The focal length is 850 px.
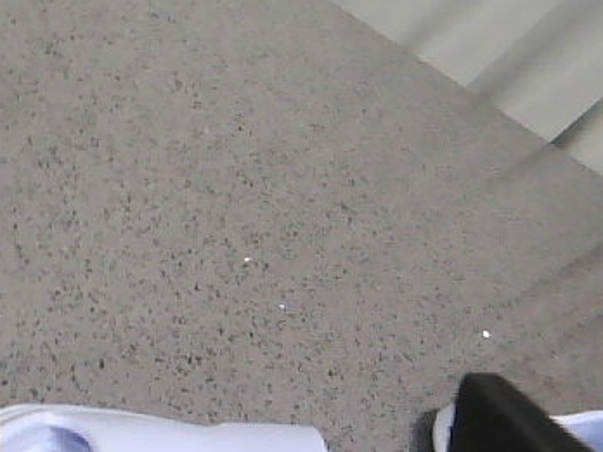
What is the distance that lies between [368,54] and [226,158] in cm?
25.6

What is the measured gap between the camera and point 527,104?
0.809 meters

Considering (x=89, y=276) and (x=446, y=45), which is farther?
(x=446, y=45)

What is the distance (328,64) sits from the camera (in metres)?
0.598

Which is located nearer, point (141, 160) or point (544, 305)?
point (141, 160)

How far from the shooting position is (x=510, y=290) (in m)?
0.590

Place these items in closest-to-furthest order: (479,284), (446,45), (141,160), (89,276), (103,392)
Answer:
(103,392) < (89,276) < (141,160) < (479,284) < (446,45)

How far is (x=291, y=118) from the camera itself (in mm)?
516

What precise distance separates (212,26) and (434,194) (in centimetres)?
19.5

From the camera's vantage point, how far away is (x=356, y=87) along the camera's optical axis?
23.93 inches

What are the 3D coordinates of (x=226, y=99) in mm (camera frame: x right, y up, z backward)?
(-42, 71, -475)

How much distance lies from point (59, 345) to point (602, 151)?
72.0 cm

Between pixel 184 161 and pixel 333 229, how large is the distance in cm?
10.4

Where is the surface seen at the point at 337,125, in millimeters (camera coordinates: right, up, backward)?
(23, 65, -552)

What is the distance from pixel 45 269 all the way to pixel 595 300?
494 millimetres

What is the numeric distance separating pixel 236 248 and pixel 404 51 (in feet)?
1.230

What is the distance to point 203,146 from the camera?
43.2cm

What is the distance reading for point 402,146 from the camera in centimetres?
60.5

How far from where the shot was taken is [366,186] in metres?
0.532

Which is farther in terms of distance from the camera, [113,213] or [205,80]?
[205,80]

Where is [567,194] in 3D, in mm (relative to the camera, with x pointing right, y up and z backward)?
(238, 29, -794)

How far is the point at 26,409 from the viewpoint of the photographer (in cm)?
25.5

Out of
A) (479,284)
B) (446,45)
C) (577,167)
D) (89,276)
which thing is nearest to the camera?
(89,276)
